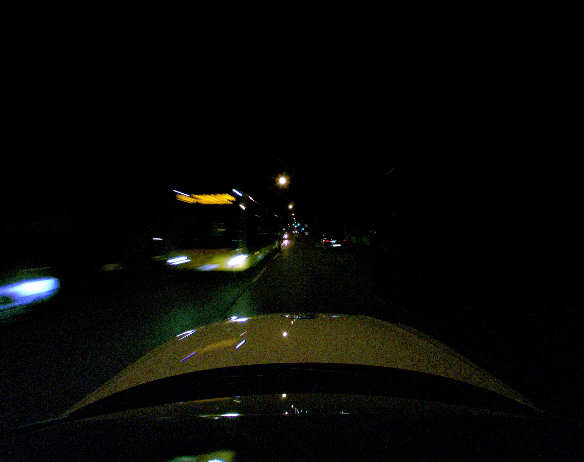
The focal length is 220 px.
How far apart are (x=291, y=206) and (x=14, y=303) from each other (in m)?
56.3

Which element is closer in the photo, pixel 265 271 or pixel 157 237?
pixel 265 271

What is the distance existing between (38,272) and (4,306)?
722 millimetres

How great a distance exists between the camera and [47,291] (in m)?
4.43

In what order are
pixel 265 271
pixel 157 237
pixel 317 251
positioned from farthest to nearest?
pixel 317 251 → pixel 157 237 → pixel 265 271

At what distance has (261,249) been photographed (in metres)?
10.4

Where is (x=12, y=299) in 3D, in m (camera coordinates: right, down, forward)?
(-5.02, 1.21, 3.87)

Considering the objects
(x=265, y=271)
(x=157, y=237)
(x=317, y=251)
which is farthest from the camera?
(x=317, y=251)

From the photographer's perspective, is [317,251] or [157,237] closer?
[157,237]

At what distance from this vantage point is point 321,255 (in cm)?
1348

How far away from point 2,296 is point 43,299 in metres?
0.76

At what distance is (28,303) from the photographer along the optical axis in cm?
413

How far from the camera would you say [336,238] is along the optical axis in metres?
15.6

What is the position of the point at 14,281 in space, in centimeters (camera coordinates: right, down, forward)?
(-504, 91, 391)

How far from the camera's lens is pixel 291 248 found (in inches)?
802

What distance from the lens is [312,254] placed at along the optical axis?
14.5m

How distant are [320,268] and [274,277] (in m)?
2.49

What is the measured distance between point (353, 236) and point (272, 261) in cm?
1405

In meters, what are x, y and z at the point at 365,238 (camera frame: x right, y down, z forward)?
(6.03, 0.78, 18.96)

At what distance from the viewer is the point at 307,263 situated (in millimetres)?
10662

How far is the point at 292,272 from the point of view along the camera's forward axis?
8.33 meters

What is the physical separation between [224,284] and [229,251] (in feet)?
4.51
